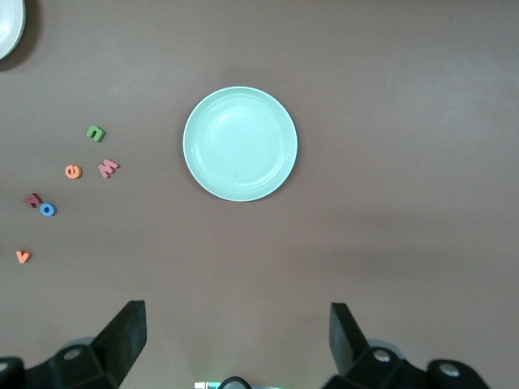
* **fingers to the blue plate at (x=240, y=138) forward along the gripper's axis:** 41.6 centimeters.
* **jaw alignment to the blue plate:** 2.3 centimeters left, 11.6 centimeters up.
